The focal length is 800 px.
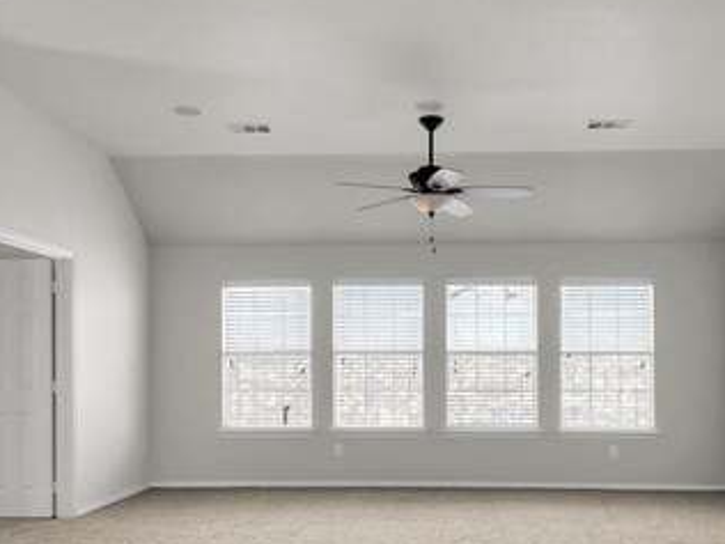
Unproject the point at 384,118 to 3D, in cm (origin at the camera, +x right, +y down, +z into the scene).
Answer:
(18, -113, 620)

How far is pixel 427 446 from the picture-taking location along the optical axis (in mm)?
8282

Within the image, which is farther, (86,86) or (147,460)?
(147,460)

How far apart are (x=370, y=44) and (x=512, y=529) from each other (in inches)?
139

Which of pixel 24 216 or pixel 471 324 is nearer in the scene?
pixel 24 216

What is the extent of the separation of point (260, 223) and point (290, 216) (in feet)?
1.11

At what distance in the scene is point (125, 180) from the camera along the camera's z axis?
7.87m

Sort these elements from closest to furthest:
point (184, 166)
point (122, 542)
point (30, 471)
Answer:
point (122, 542) → point (30, 471) → point (184, 166)

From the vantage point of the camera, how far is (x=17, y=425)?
21.5 feet

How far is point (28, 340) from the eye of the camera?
662cm

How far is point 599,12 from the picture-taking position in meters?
4.35

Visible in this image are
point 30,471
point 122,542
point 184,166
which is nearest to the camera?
point 122,542

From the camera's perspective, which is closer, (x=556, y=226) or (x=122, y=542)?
(x=122, y=542)

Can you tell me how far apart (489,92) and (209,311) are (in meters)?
4.23

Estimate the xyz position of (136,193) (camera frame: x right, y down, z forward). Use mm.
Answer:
(-2150, -715, 8026)

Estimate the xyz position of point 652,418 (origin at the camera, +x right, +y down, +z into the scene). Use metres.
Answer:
(3.00, 1.51, 7.98)

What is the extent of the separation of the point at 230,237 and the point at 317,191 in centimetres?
123

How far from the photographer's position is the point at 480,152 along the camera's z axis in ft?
23.6

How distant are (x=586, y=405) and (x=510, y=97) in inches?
150

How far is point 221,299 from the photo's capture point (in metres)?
8.63

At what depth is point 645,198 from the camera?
301 inches

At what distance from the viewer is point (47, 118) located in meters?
6.37

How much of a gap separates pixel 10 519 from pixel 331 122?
4.01 meters
